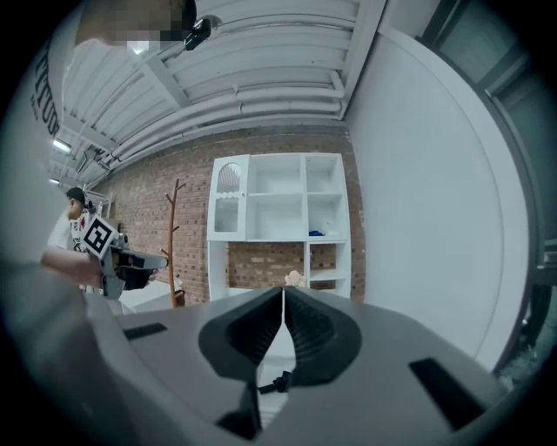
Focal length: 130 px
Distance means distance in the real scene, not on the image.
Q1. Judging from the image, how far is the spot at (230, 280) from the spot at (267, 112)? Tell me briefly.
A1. Close to 175.5 cm.

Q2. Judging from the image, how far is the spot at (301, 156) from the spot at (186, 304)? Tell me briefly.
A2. Close to 188.1 cm.

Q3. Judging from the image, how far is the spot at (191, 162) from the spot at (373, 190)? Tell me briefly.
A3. Close to 197.4 cm.

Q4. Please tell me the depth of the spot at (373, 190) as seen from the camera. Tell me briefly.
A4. 98.1 cm from the camera.

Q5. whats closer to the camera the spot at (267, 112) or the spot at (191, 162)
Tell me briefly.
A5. Should be the spot at (267, 112).

